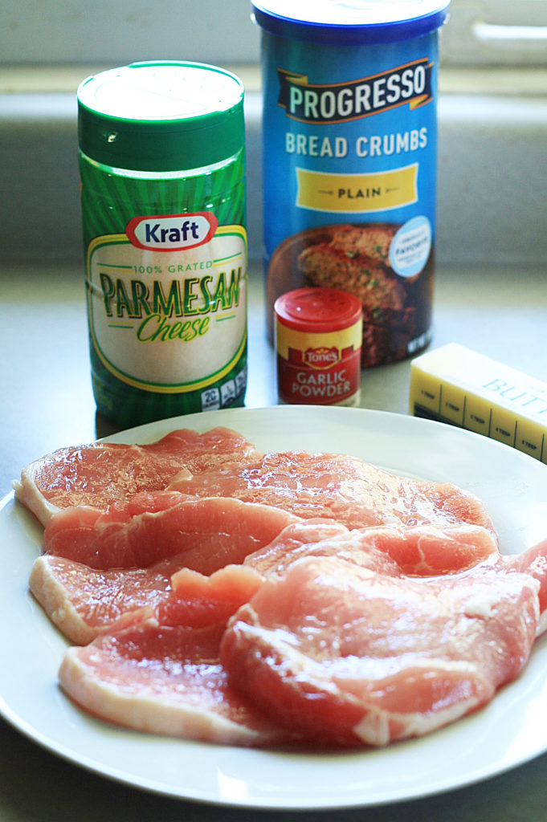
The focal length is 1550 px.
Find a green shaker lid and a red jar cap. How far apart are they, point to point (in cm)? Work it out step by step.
Green shaker lid: at (161, 115), depth ≈ 63.3 cm
Red jar cap: at (317, 309), depth ≈ 70.8 cm
Offset across the image ≈ 10.0 cm
Depth offset = 70.8 - 63.3 = 7.5 cm
Total distance = √(offset across the image² + depth offset²) = √(10.0² + 7.5²) = 12.5 cm
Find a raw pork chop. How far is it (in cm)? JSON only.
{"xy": [151, 585], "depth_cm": 58.7}
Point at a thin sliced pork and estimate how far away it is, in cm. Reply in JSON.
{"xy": [339, 490], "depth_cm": 62.4}
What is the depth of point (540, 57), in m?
0.881
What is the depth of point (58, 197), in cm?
86.7
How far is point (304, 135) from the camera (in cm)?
70.2
